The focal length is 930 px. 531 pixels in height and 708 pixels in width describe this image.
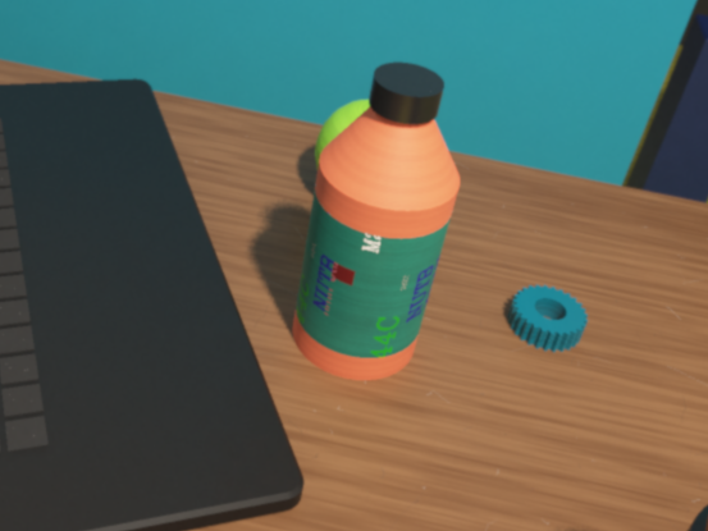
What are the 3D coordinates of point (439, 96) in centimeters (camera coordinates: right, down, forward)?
(3.5, -7.0, 38.7)

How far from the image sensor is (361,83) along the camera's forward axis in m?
0.918

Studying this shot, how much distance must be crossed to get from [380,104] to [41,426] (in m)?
0.196

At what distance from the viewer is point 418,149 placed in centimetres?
39.3

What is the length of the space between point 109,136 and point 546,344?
289 millimetres

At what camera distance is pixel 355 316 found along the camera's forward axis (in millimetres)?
432

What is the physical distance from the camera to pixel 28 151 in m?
0.542

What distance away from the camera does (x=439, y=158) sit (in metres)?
0.402

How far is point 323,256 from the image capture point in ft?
1.389

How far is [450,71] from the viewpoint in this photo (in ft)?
2.945

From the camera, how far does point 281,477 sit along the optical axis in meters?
0.389

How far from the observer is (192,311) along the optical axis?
1.504 feet

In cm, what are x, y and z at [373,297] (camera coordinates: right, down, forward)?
(0.9, 1.4, 42.4)

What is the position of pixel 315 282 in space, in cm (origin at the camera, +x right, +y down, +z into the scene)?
(-1.8, 0.8, 43.5)
